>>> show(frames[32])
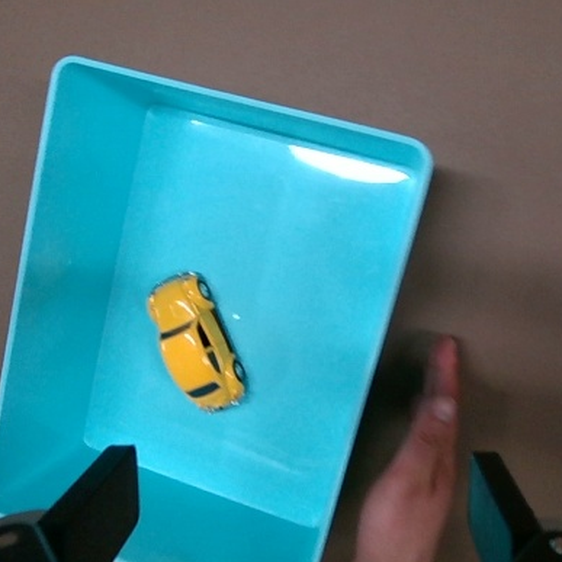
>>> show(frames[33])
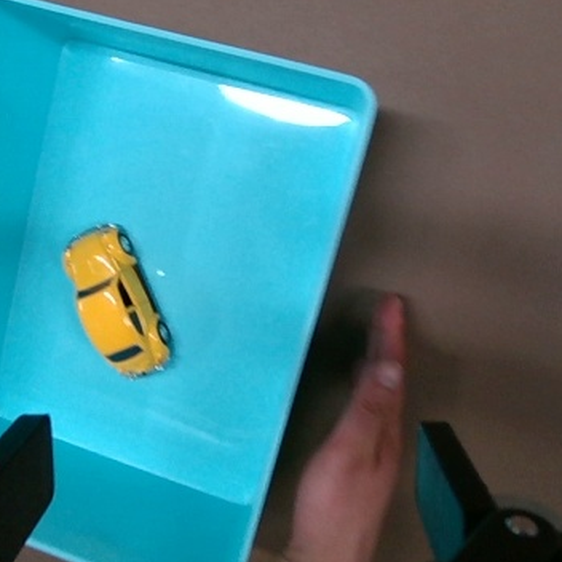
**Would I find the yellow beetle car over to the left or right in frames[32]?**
Left

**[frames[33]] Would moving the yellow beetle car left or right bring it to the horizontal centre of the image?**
Right

